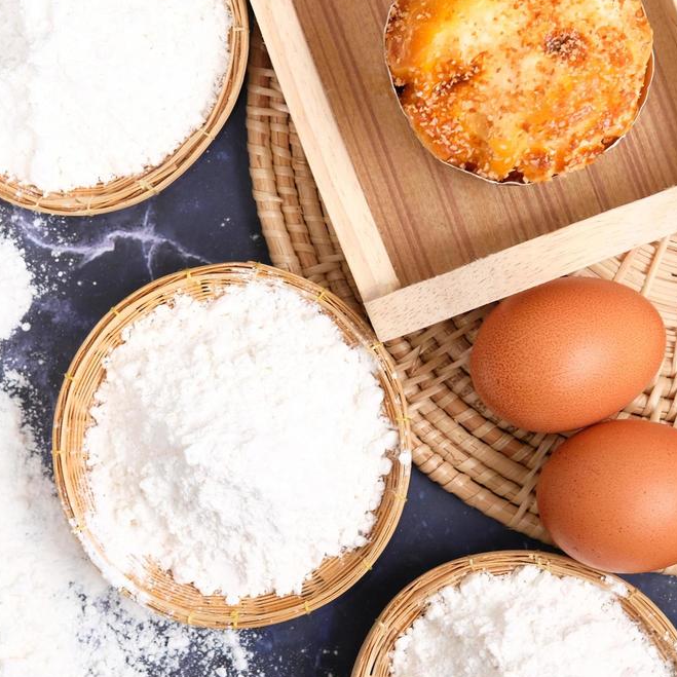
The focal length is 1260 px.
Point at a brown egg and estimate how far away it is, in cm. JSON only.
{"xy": [567, 353], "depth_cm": 35.8}
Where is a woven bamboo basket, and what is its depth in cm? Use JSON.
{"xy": [159, 579], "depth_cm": 40.0}
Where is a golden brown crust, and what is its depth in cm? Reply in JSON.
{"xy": [520, 52], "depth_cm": 34.3}
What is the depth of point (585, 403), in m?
0.366
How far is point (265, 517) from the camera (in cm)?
37.6
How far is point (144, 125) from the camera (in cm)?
39.1
